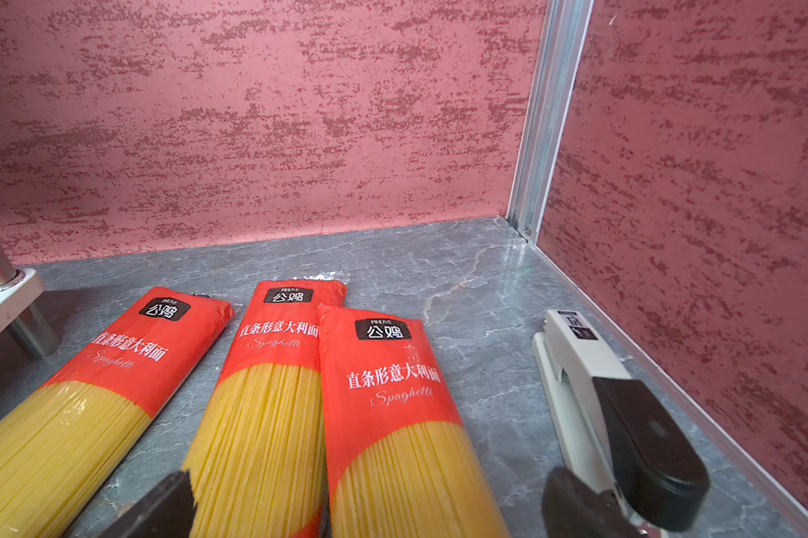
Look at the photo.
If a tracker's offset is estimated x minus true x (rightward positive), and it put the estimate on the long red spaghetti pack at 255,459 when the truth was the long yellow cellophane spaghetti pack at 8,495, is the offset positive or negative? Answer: positive
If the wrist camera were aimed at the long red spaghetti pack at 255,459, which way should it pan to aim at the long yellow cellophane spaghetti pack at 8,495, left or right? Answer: left
